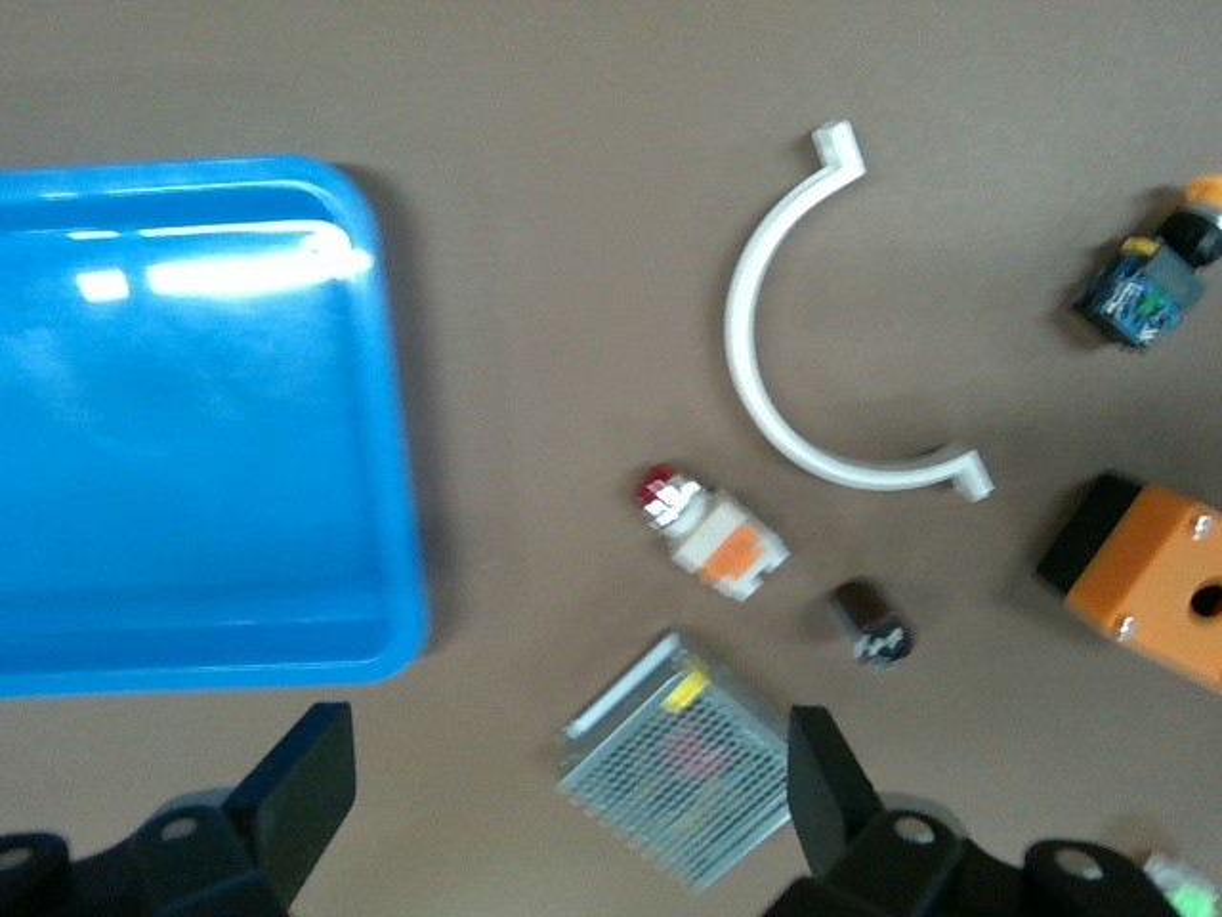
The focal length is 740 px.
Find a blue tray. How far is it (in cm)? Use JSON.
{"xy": [210, 520], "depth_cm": 40.1}
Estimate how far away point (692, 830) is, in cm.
41.4
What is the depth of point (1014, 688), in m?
0.432
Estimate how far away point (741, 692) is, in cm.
41.0
